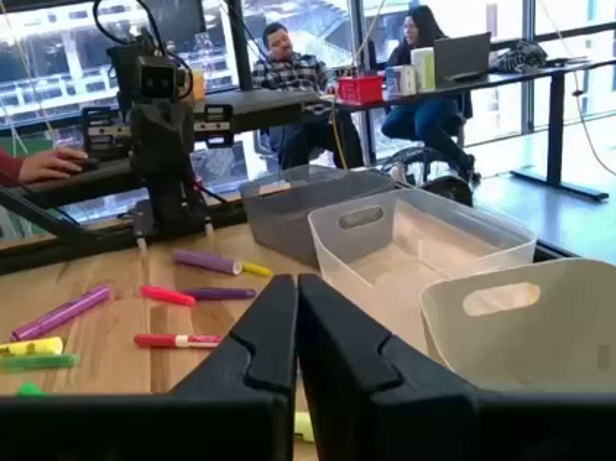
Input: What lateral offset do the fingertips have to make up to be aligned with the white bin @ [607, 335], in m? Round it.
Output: right by 0.23 meters
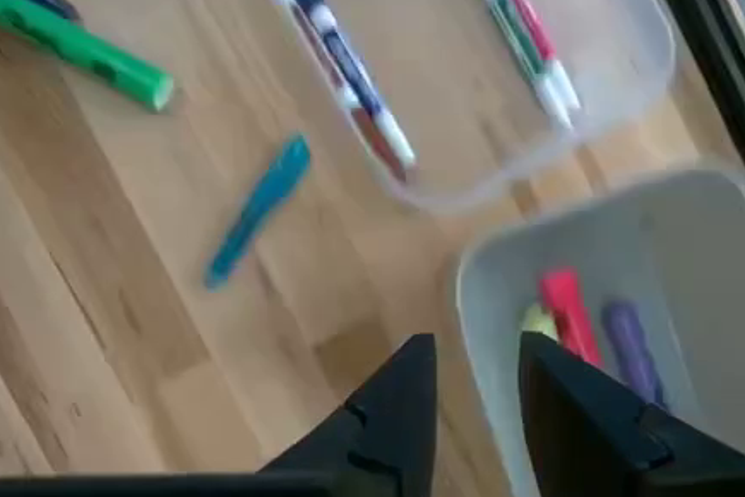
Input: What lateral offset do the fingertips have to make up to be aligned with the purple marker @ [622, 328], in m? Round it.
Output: right by 0.09 meters
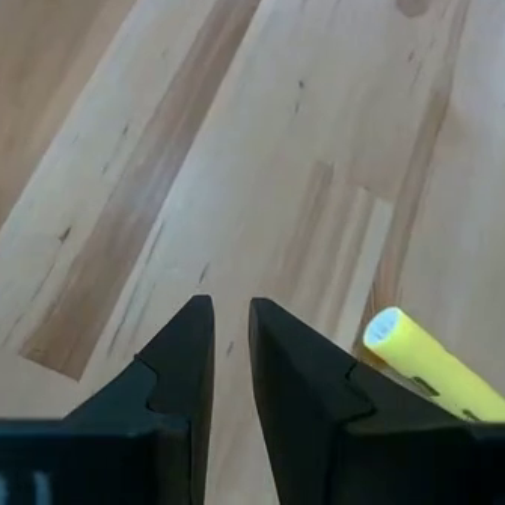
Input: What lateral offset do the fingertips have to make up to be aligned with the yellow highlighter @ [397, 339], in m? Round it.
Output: right by 0.06 meters
